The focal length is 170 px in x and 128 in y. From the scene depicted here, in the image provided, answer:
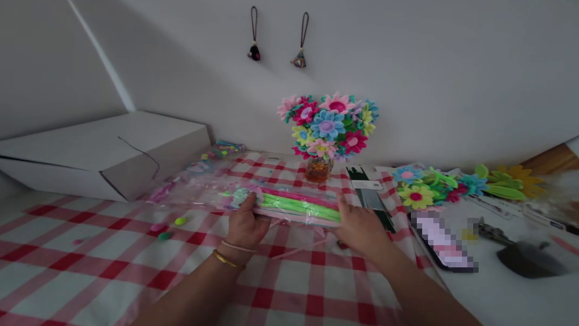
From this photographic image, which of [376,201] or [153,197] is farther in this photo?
[376,201]

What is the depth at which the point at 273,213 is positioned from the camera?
319mm

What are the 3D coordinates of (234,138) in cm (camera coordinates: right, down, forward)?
(-22.0, -13.4, 72.1)

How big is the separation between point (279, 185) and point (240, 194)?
0.197m

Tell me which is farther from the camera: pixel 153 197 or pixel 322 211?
pixel 153 197

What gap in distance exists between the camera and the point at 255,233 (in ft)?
0.964

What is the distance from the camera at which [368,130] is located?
1.269 feet

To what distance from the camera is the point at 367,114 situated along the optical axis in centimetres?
37.7

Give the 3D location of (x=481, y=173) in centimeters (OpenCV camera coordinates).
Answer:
(74.8, 5.6, 56.9)

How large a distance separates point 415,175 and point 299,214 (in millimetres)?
361

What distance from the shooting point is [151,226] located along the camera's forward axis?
392mm

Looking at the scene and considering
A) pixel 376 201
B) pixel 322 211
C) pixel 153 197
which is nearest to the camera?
pixel 322 211

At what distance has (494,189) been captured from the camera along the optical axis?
1.716 feet

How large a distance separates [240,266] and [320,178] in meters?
0.353

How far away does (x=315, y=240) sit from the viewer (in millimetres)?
374

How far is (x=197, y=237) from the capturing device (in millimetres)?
371

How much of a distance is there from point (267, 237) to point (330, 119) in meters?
0.370

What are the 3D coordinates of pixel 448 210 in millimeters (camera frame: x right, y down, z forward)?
(501, 196, 472)

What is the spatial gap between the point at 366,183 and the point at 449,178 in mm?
234

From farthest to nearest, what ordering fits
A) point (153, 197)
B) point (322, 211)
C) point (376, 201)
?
point (376, 201), point (153, 197), point (322, 211)

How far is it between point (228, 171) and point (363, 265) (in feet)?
1.618

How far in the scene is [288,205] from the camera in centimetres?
32.0
